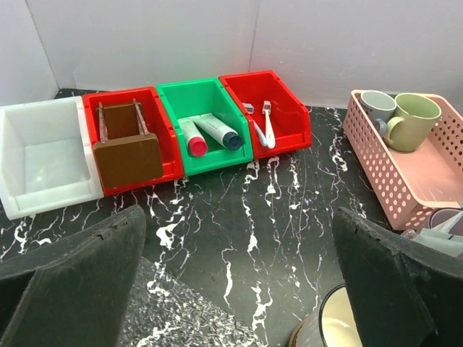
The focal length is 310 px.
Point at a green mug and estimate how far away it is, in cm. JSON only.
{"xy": [414, 119], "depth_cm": 57.5}
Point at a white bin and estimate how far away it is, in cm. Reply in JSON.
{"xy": [43, 164], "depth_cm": 50.5}
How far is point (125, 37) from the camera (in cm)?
59.7
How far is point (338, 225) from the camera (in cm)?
14.1
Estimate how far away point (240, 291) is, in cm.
40.6
